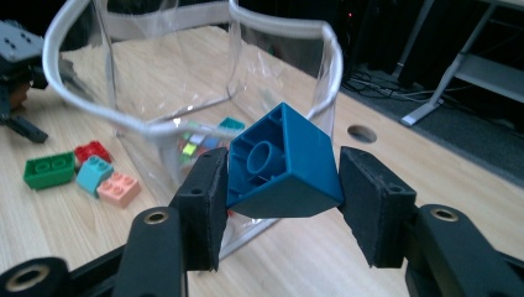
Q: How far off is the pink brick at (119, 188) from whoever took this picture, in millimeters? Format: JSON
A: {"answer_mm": 298}
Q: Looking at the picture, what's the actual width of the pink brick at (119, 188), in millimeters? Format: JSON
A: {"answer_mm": 35}
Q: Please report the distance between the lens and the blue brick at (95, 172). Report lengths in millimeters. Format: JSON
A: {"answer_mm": 303}
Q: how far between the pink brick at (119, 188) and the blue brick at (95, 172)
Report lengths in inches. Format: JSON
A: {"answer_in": 1.4}
